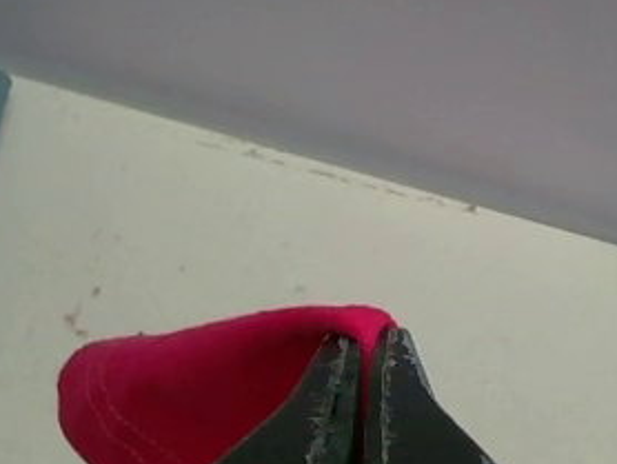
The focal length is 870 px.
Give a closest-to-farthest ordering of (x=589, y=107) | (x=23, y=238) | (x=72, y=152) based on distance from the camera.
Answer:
(x=23, y=238) → (x=72, y=152) → (x=589, y=107)

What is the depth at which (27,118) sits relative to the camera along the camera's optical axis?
74.1cm

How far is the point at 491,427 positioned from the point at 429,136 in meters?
0.294

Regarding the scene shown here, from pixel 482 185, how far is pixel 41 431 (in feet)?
1.673

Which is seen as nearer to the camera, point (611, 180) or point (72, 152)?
point (72, 152)

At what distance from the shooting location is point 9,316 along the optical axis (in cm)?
62.1

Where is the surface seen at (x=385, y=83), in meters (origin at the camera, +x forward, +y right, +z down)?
(0.799, 0.072, -0.138)

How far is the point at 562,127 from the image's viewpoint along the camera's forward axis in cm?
83.8

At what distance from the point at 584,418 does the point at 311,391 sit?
27.41 inches

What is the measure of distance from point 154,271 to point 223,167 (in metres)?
0.139

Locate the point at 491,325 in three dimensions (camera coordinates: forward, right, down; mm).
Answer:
(783, 168, 85)

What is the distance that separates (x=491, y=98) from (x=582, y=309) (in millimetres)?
230

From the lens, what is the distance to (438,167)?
0.882m

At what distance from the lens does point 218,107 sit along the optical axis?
2.694 feet

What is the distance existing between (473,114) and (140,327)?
0.377 meters

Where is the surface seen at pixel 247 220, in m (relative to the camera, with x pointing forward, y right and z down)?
(0.757, -0.050, -0.010)

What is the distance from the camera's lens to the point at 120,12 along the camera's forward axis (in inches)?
29.24

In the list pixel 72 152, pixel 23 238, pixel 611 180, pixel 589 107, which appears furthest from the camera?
pixel 611 180

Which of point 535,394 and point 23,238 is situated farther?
point 535,394

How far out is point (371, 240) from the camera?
2.610ft

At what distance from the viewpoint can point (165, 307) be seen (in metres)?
0.671

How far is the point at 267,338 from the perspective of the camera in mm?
177

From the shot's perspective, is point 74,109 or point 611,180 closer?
point 74,109
